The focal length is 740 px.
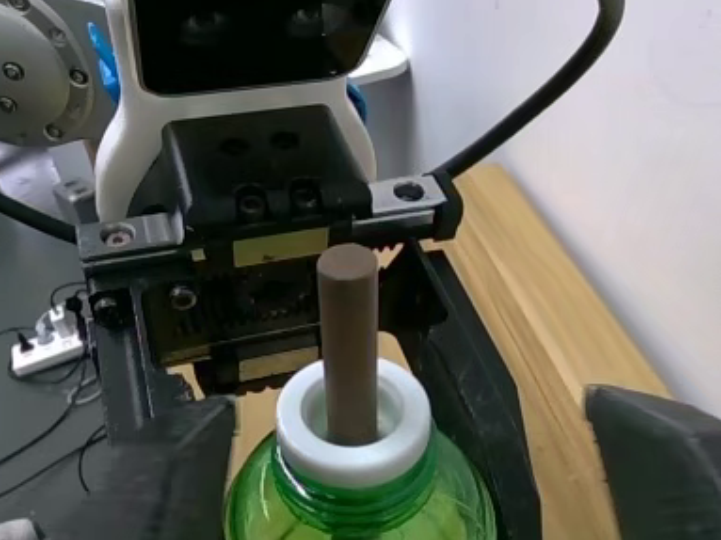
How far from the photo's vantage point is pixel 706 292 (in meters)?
0.48

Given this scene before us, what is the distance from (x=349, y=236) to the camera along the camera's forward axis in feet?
0.47

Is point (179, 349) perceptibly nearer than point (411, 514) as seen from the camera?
No

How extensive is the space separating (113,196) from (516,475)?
0.10 metres

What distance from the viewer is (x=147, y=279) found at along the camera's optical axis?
0.14 m

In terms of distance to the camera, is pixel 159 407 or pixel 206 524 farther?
pixel 159 407

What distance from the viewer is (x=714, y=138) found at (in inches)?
17.50

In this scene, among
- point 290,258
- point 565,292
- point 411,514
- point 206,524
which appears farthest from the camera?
point 565,292

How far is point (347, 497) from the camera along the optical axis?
10.4cm

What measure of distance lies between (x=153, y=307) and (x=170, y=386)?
16mm

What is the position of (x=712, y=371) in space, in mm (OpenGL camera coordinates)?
(229, -67, -476)

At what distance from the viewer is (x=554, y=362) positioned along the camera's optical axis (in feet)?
1.53

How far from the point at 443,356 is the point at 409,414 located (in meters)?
0.04

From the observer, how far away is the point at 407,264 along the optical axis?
0.16m

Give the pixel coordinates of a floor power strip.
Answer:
[51, 337]

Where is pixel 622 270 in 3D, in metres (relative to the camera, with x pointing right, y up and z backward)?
(0.195, -0.001, -0.553)

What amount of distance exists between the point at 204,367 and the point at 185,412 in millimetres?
75

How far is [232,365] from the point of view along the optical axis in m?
0.16
